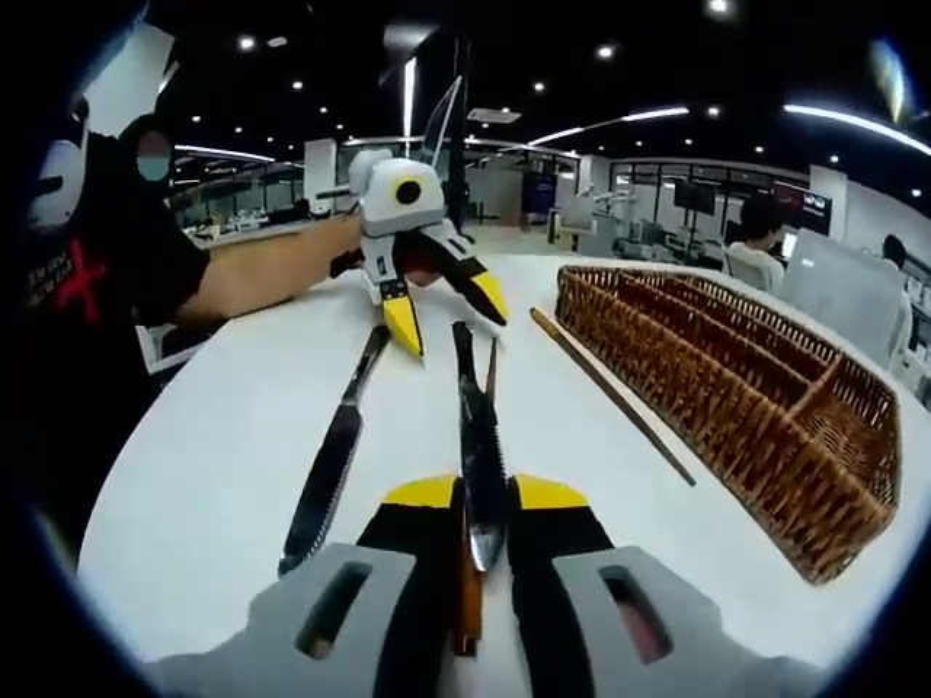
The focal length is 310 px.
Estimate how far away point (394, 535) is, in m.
0.07
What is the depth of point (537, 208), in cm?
537.1
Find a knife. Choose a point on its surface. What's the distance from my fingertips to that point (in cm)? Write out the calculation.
Where the fingertips would meet: pixel (507, 464), depth ≈ 12.8 cm
Knife: pixel (483, 466), depth ≈ 13.8 cm
Ahead = object depth − fingertip depth = 13.8 − 12.8 = 1.0 cm
Right of the fingertips ≈ -1.1 cm
Down from the fingertips ≈ 0.6 cm
Total distance = √(ahead² + right² + down²) = √(1.0² + (-1.1)² + 0.6²) = 1.6 cm
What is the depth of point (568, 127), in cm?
458.1
